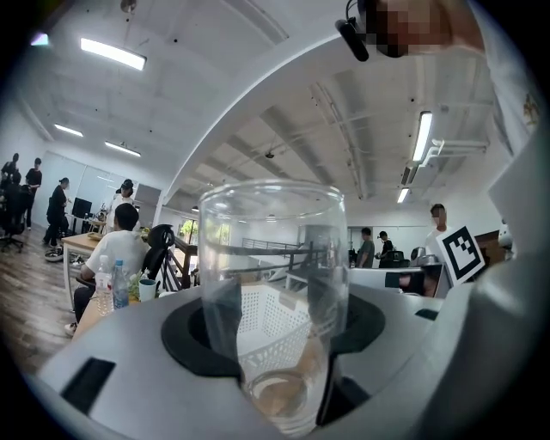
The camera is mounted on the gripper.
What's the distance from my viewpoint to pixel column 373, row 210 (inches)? 192.7 inches
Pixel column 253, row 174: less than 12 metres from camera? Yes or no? yes
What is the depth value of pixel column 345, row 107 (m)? 1.687 metres
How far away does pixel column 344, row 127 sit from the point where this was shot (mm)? 2107 millimetres
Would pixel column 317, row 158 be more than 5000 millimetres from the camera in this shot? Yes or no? no
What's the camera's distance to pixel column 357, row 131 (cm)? 211.4 centimetres
